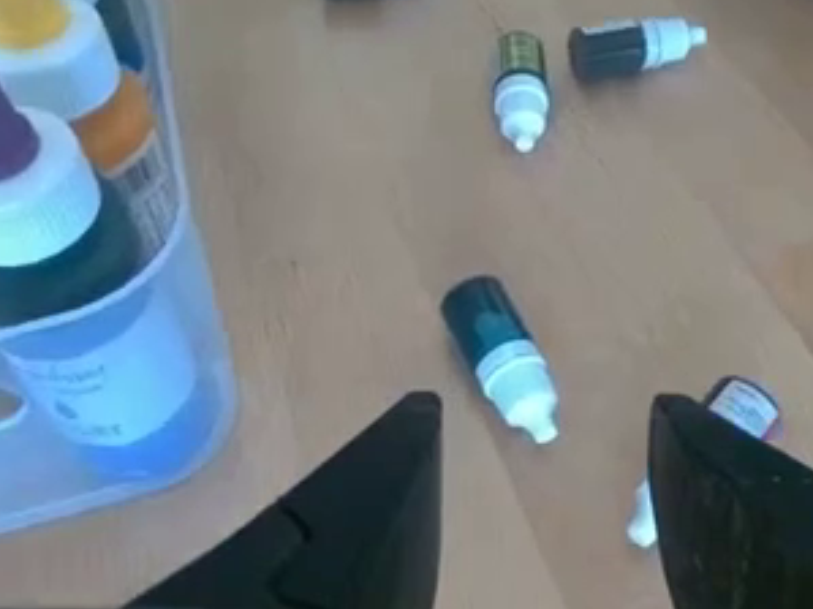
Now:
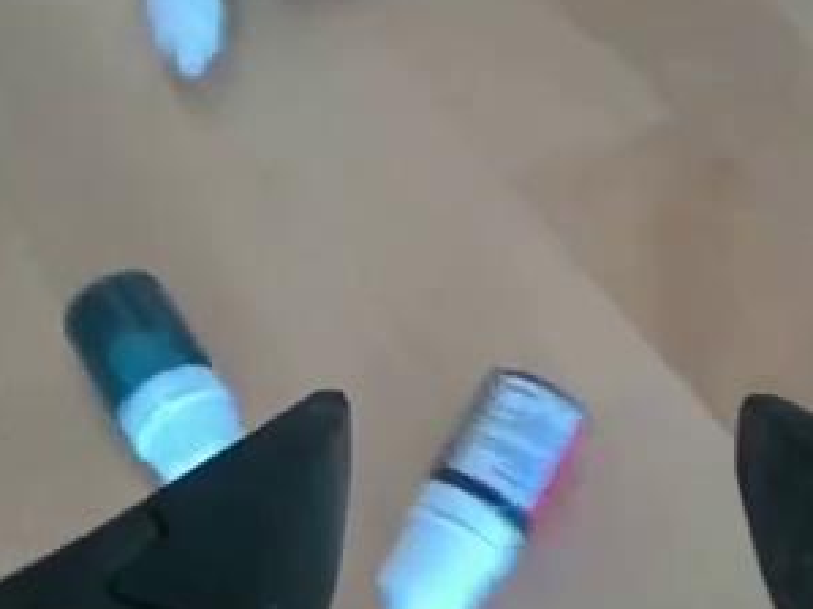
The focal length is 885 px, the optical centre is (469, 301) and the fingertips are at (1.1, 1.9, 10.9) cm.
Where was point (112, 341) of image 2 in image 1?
[476, 316]
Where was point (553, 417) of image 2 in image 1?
[761, 411]
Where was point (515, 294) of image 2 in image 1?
[739, 329]
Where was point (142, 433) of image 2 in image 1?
[489, 379]
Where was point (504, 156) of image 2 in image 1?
[738, 233]
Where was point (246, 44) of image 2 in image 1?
[558, 130]
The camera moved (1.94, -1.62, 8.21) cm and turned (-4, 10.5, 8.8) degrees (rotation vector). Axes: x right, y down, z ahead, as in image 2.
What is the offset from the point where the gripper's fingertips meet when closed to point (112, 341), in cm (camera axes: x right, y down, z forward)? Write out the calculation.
In image 1: (476, 316)
Lens distortion: small
With the camera's turn undone = (476, 316) rotated by (4, -10.5, -8.8) degrees = (310, 265)
Disparity in x = 310 - 112 = 198 px
Pixels from centre = 310 - 469 = -159 px
Depth = (focal length * move right - pixels from centre * move ahead) / disparity = (885 * 1.94 - (-159) * 8.21) / 198 = (1716.9 - (-1305.39)) / 198 = 3022.29 / 198 = 15.3 cm
Right of the camera = (x - centre x) * depth / focal length = (112 - 469) * 15.3 / 885 = -6.2 cm
Down from the camera = (y - centre y) * depth / focal length = (341 - 301) * 15.3 / 885 = 0.7 cm
From the fingertips = (right, down, depth) - fingertips = (-6.2, 0.7, 15.3) - (1.1, 1.9, 10.9) = (-7.3, -1.2, 4.4) cm
Would closing now pinch that exact spot? no
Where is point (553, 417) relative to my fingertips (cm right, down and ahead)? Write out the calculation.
In image 1: (761, 411)
Lens distortion: small
With the camera's turn undone = (761, 411) rotated by (4, -10.5, -8.8) degrees = (597, 314)
Disparity in y = 314 - 417 = -103 px
Pixels from centre = 314 - 301 = 13 px
Depth = (focal length * move down - pixels from centre * move ahead) / disparity = (885 * (-1.62) - 13 * 8.21) / (-103) = (-1433.7 - 106.73) / (-103) = -1540.43 / (-103) = 15.0 cm
Right of the camera = (x - centre x) * depth / focal length = (553 - 469) * 15.0 / 885 = 1.4 cm
Down from the camera = (y - centre y) * depth / focal length = (417 - 301) * 15.0 / 885 = 2.0 cm
From the fingertips = (right, down, depth) - fingertips = (1.4, 2.0, 15.0) - (1.1, 1.9, 10.9) = (0.3, 0.1, 4.1) cm
Would closing now pinch that exact spot? no
